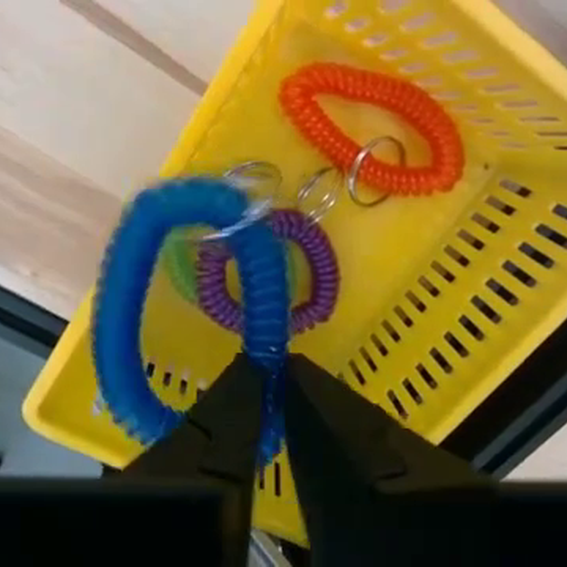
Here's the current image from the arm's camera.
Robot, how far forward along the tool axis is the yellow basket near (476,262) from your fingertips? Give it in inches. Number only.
2.4
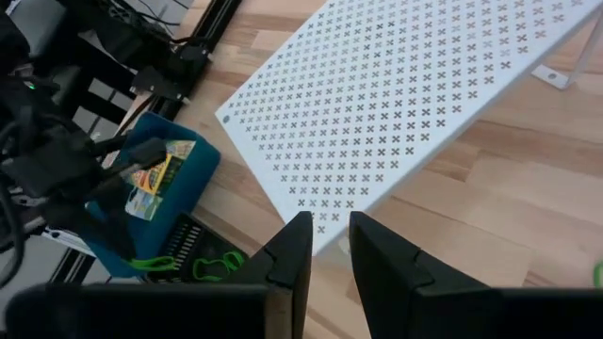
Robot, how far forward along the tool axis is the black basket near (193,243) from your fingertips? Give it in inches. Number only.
12.3
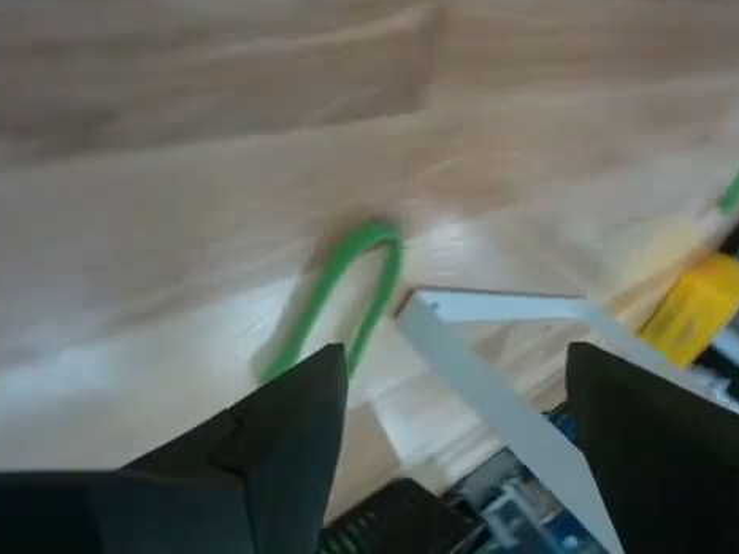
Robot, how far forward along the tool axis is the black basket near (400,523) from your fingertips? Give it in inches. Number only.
5.2
